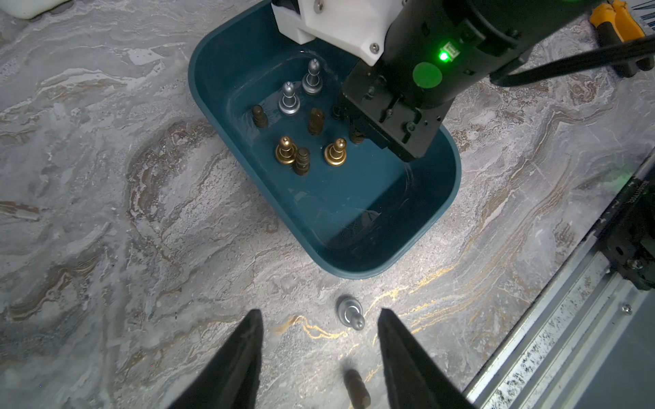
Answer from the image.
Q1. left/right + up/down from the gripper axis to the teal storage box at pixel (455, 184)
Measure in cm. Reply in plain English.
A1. Approximately 11.6 centimeters right and 0.4 centimeters up.

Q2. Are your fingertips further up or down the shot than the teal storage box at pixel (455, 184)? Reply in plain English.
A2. In the shot, the fingertips appear further down.

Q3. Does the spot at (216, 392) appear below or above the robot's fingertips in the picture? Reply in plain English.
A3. In the picture, the spot at (216, 392) is below the robot's fingertips.

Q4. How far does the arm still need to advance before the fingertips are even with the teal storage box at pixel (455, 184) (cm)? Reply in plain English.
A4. About 11.9 centimeters, forward only.

